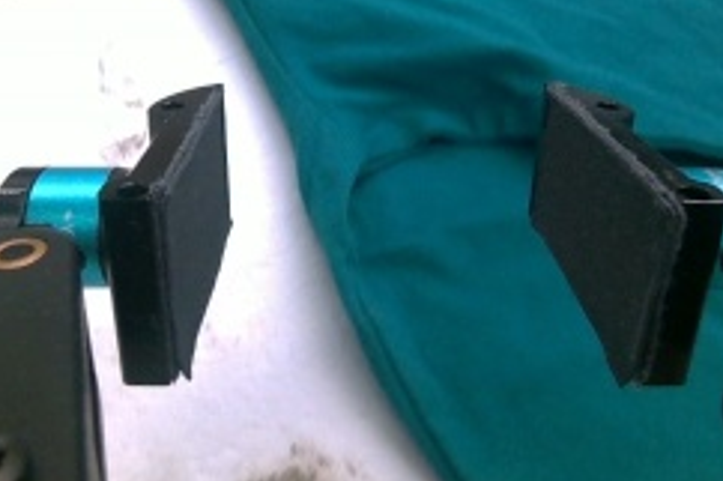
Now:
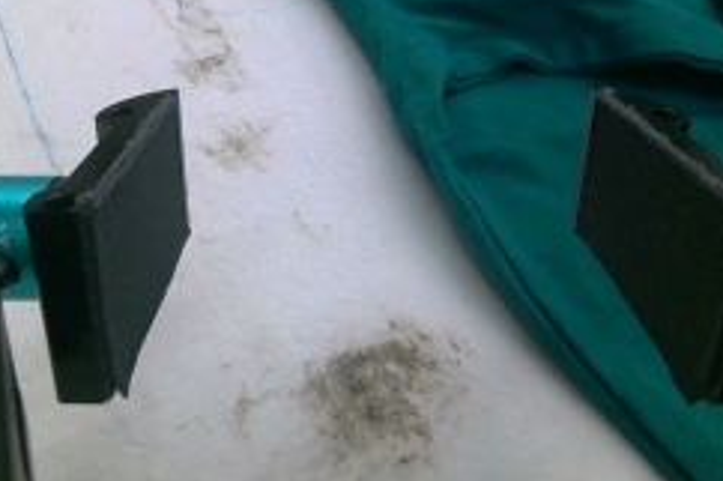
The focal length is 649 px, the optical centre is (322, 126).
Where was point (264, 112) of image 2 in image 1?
hidden
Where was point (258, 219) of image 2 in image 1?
hidden
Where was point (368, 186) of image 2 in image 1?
[280, 290]
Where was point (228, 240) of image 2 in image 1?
hidden
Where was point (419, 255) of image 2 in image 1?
[324, 369]
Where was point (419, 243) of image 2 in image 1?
[325, 355]
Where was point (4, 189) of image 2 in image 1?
on the gripper
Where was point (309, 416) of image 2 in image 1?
out of view
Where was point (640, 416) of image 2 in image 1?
out of view
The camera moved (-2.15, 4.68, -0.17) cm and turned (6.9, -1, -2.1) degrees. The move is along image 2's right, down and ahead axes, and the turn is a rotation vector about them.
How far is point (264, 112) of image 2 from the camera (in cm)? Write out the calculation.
Match in image 1: hidden, so can't triangulate
Depth by eye ≈ 18.4 cm
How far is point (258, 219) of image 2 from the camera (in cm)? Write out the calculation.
Match in image 1: hidden, so can't triangulate
Depth by eye ≈ 15.5 cm
